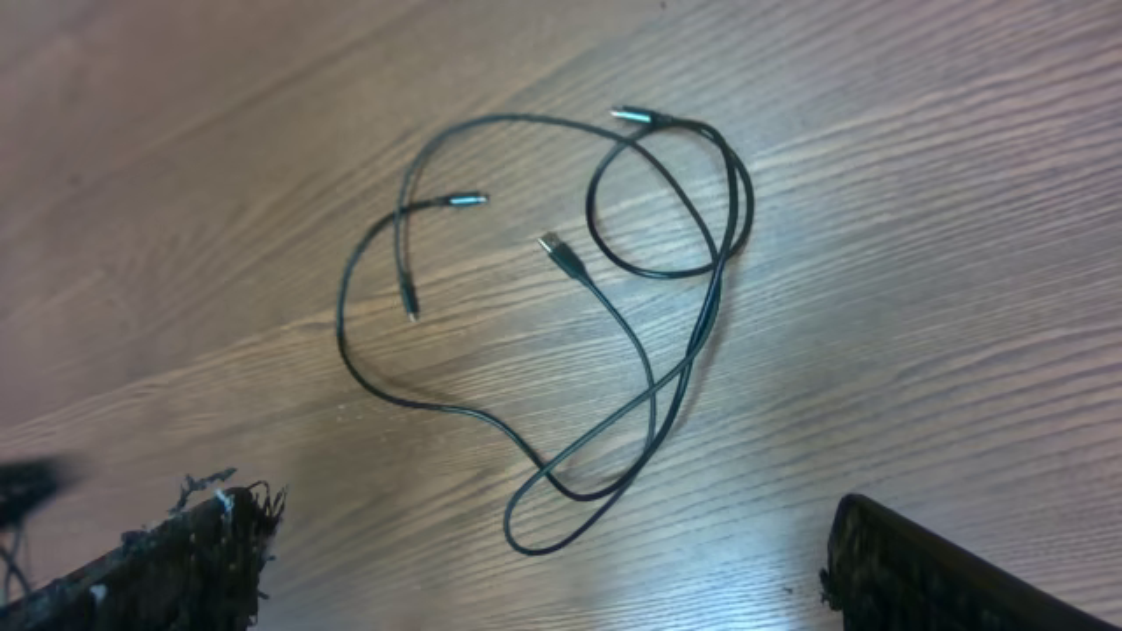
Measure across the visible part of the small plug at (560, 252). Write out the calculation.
True size ~ 4.8 cm
Opposite edges: (543, 235), (587, 279)
Size in pixels = sqrt((587 - 543)**2 + (279 - 235)**2) = 62 px
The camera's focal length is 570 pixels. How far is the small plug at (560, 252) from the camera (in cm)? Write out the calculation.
Depth = focal length * true size / size in pixels = 570 * 4.8 / 62 = 44.1 cm
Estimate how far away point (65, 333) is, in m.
0.586
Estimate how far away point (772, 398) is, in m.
0.389
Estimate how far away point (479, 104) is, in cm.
45.0
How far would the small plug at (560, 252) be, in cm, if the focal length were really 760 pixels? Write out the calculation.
Depth = focal length * true size / size in pixels = 760 * 4.8 / 62 = 58.8 cm
